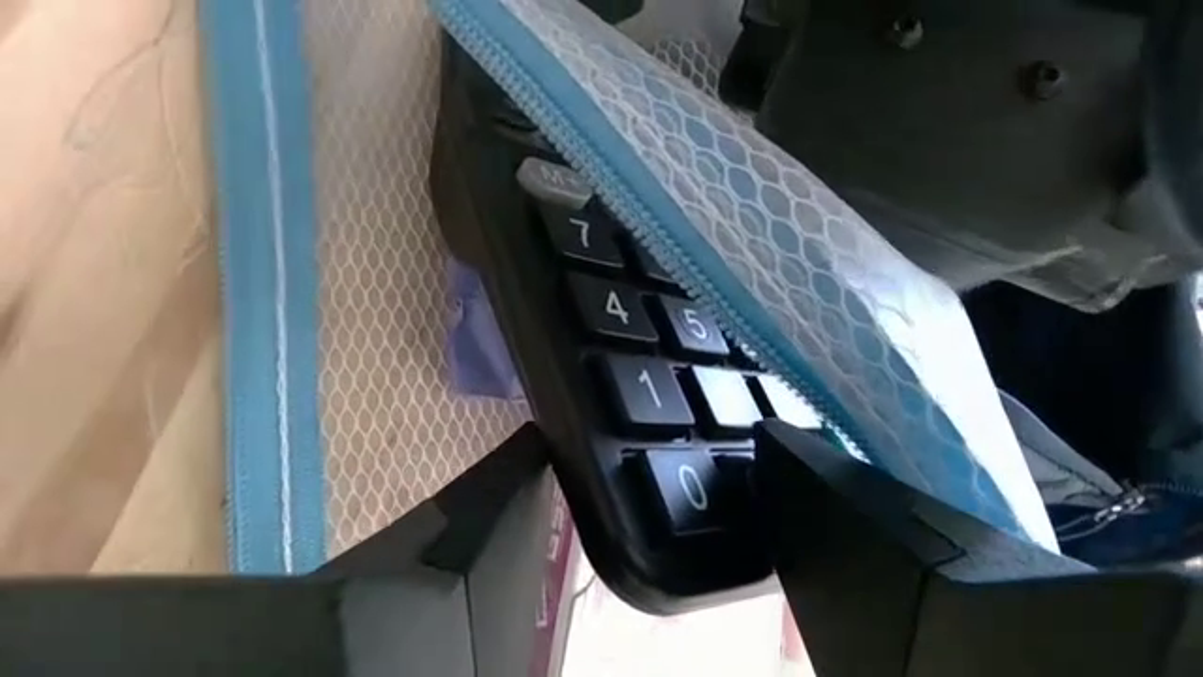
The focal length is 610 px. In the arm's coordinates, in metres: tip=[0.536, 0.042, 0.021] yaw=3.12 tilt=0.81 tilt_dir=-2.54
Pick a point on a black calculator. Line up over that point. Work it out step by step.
Black calculator: pixel (640, 358)
Spot straight below the gripper: (661, 444)
Error right in the picture ≈ -0.009 m
Error up in the picture ≈ 0.016 m
Picture right, in the arm's axes = (cos(yaw), sin(yaw)) = (cos(3.12), sin(3.12)) = (-1.000, 0.022)
Picture up, in the arm's axes = (-sin(yaw), cos(yaw)) = (-0.022, -1.000)
Move = error right * picture right + error up * picture up = -0.009 * (-1.000, 0.022) + 0.016 * (-0.022, -1.000) = (0.009, -0.016) m
Goal = tip + move = (0.536, 0.042) + (0.009, -0.016) = (0.545, 0.026) m
Length of the move = sqrt(0.009^2 + (-0.016)^2) = 0.018 m
Lined up to begin with (within 0.02 m)? 0.018 < 0.02, so yes
